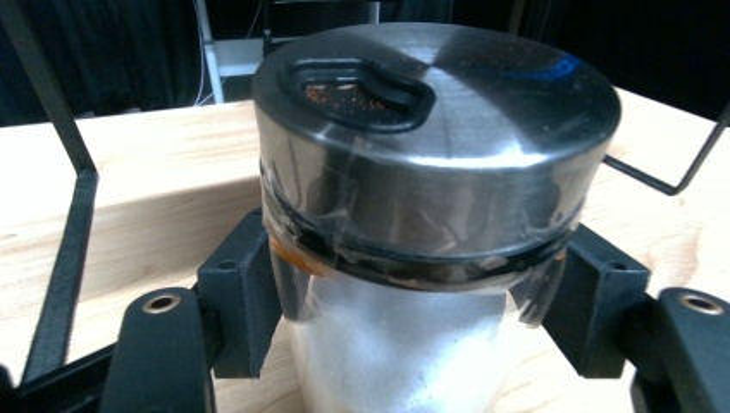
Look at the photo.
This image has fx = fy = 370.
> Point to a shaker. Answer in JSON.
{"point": [431, 172]}
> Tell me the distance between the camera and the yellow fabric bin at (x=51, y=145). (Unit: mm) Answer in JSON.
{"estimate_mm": null}
